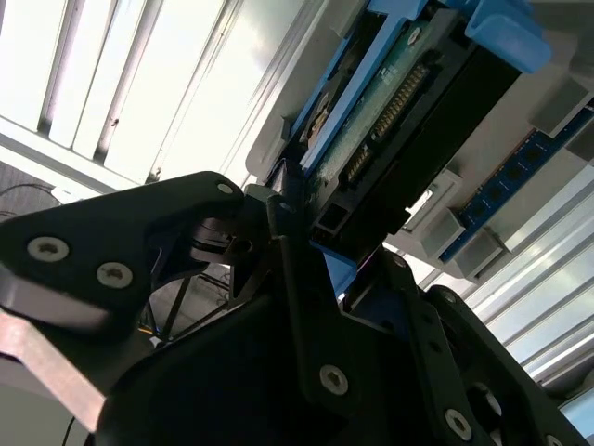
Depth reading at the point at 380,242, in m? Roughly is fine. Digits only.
0.11
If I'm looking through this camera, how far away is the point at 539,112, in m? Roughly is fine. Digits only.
0.23
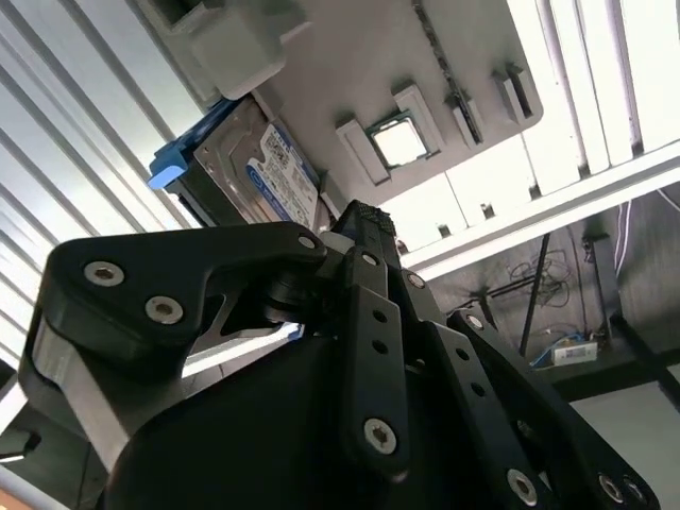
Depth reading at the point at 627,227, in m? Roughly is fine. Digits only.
1.29
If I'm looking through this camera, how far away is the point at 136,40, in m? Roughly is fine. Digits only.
0.29
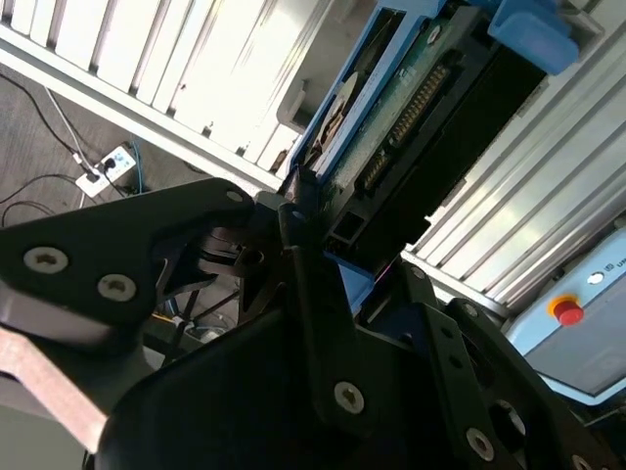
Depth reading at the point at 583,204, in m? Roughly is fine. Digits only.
0.44
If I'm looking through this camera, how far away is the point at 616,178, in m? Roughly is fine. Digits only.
0.42
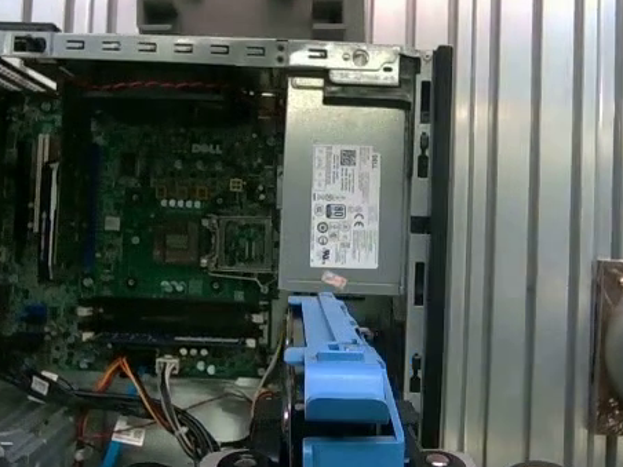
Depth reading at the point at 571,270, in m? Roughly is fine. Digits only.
0.52
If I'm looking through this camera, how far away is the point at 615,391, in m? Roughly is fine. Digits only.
0.51
